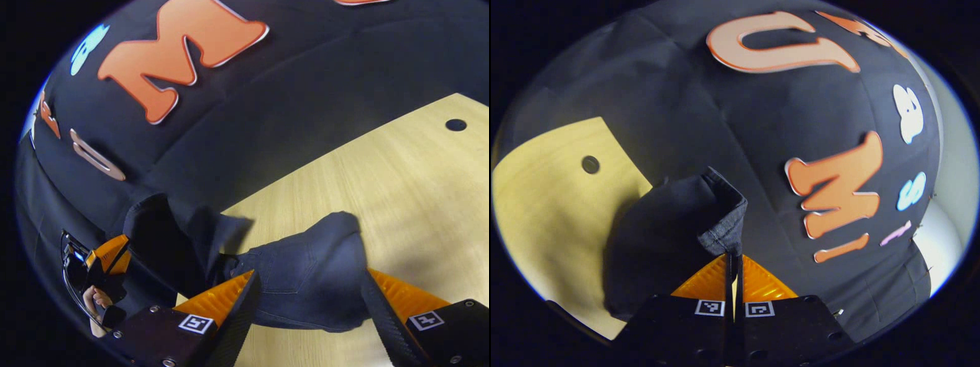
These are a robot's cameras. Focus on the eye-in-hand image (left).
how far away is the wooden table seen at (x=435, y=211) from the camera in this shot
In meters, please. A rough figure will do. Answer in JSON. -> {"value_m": 0.19}
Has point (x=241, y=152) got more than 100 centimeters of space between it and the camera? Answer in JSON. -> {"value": false}
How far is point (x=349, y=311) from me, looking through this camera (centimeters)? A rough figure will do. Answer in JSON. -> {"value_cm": 18}
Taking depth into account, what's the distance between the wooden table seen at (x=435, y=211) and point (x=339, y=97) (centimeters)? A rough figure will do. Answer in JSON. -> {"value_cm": 33}
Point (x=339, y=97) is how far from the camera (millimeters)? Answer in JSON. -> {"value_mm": 370}
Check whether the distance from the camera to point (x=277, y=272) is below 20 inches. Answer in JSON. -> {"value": true}
